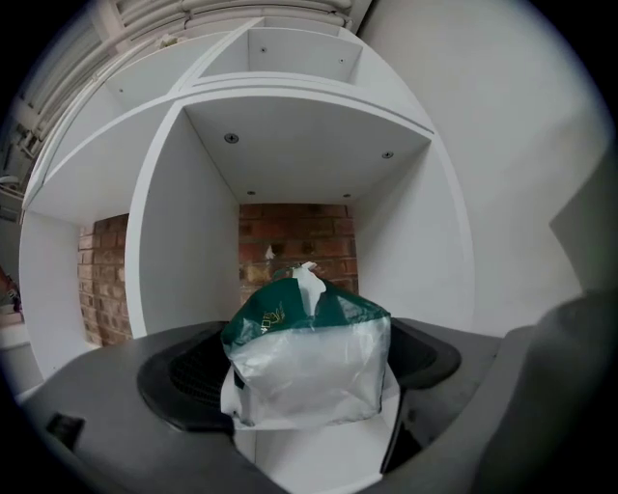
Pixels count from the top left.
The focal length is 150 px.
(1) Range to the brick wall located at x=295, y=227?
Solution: approximately 39.6 centimetres
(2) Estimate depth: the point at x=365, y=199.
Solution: approximately 28.1 centimetres
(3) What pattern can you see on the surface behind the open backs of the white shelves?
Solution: Reddish-brown brickwork
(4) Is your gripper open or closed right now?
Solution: It is open, with its two jaws on either side of a package.
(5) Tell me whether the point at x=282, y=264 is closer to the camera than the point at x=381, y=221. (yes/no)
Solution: no
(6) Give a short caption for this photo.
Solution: Gripper at a package by white shelves
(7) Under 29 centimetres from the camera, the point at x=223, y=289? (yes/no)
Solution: yes
